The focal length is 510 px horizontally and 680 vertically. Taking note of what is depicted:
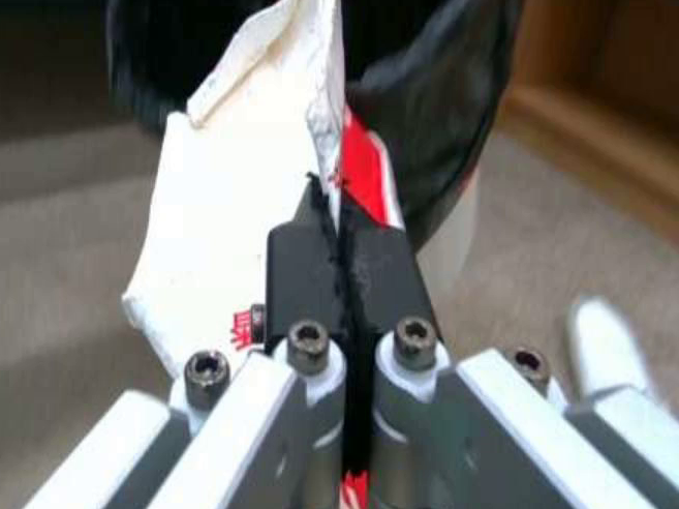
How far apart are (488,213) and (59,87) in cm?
83.0

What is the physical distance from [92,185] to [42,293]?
20.6 centimetres

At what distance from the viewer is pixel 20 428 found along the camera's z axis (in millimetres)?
440

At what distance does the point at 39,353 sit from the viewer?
501 millimetres

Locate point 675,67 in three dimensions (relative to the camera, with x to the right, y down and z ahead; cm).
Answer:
(63.8, -27.1, 101.9)

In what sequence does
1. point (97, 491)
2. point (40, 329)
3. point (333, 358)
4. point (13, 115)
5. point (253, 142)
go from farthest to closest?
point (13, 115), point (40, 329), point (253, 142), point (333, 358), point (97, 491)

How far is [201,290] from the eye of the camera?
155 mm

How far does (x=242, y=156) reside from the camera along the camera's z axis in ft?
0.542

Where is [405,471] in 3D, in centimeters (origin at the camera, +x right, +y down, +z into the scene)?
(1.2, 2.9, 9.5)

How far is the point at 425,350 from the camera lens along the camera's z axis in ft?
0.302

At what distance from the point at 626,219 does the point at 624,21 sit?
357mm

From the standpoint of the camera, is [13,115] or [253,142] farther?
[13,115]

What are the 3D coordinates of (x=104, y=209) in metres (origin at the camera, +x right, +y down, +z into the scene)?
(-0.342, -0.049, 0.694)

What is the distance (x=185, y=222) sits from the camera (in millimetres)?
165

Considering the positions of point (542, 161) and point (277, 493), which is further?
point (542, 161)

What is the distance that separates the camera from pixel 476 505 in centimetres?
8.1

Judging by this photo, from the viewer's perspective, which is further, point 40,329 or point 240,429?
point 40,329

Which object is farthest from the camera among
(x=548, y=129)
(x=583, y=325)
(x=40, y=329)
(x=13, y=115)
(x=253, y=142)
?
(x=548, y=129)

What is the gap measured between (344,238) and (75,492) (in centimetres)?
7.4

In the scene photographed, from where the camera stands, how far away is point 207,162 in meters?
0.170

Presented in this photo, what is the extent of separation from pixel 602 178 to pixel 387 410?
94.4 cm

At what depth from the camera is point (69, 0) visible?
26.40 inches

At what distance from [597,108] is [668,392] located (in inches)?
22.14
